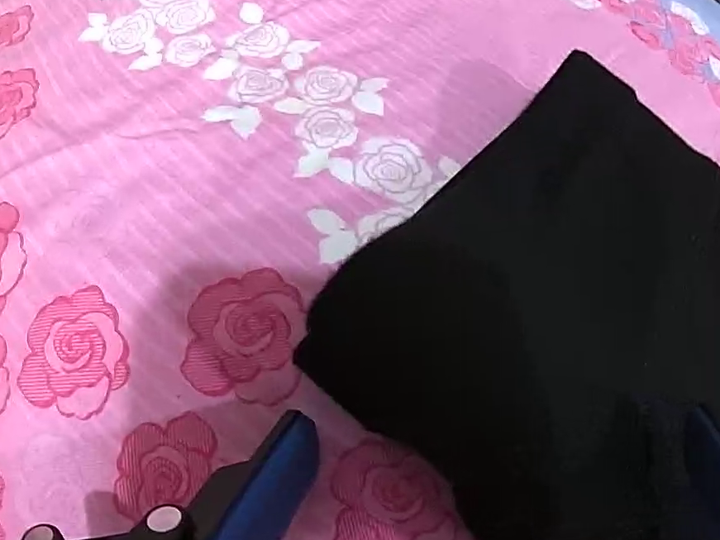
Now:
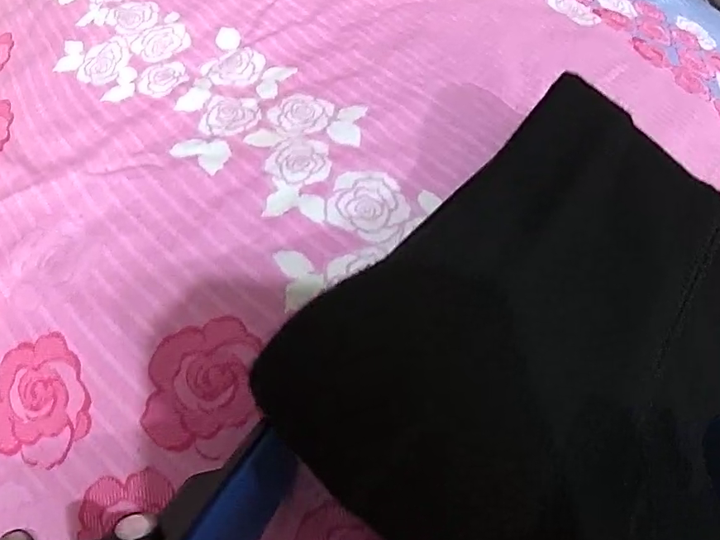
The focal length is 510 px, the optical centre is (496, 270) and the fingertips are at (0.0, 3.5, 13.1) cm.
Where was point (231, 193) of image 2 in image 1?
[263, 155]
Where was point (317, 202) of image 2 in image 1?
[346, 164]
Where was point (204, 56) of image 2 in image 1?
[229, 29]
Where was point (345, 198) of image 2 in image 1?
[372, 161]
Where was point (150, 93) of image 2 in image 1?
[178, 63]
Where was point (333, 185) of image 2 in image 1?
[360, 150]
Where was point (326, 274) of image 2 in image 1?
[356, 231]
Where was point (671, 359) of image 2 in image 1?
[676, 313]
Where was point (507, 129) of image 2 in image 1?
[519, 102]
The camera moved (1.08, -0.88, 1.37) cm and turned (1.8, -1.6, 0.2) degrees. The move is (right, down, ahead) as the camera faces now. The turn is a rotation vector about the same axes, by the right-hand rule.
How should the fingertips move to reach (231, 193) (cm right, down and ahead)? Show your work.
In image 1: (263, 155)
Lens distortion: too large to triangulate
Estimated depth: about 14.5 cm
Right of the camera: about -8.4 cm
Down from the camera: about -2.4 cm
Offset = (right, down, depth) - fingertips = (-8.4, -2.4, 14.5) - (0.0, 3.5, 13.1) = (-8.4, -5.9, 1.4) cm
Would the fingertips close on that exact spot? no
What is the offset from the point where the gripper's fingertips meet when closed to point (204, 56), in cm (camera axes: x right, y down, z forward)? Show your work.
In image 1: (229, 29)
Lens distortion: too large to triangulate
Estimated depth: about 17.0 cm
Right of the camera: about -11.9 cm
Down from the camera: about -8.7 cm
Offset = (right, down, depth) - fingertips = (-11.9, -8.7, 17.0) - (0.0, 3.5, 13.1) = (-11.9, -12.2, 3.9) cm
Would the fingertips close on that exact spot? no
